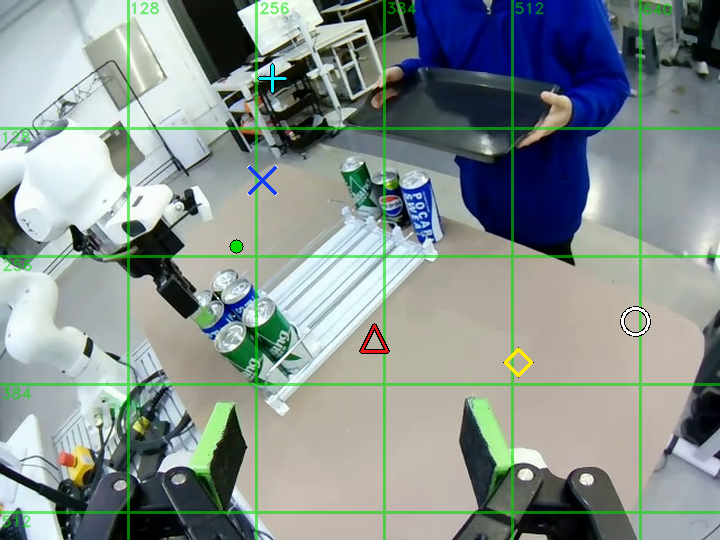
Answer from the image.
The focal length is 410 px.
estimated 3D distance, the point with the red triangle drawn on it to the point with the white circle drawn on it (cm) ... 40.1
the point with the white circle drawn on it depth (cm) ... 49.4
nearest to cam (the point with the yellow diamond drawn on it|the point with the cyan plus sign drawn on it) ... point with the yellow diamond drawn on it
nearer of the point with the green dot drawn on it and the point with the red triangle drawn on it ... point with the red triangle drawn on it
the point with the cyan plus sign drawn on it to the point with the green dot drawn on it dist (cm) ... 234.2
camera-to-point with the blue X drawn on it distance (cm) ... 115.2
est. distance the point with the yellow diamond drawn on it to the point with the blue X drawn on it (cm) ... 89.9
